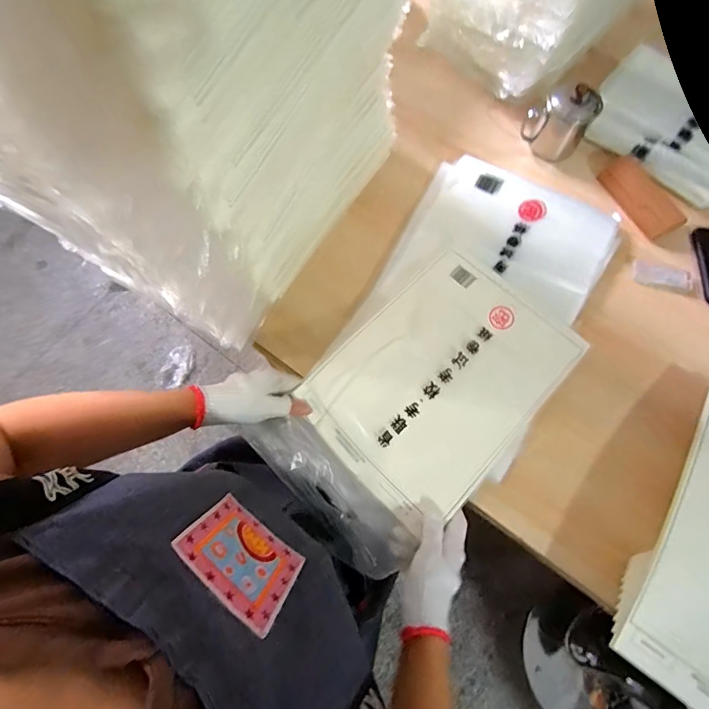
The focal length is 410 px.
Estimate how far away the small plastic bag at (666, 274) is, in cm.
66.8
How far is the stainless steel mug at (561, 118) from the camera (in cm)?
72.0
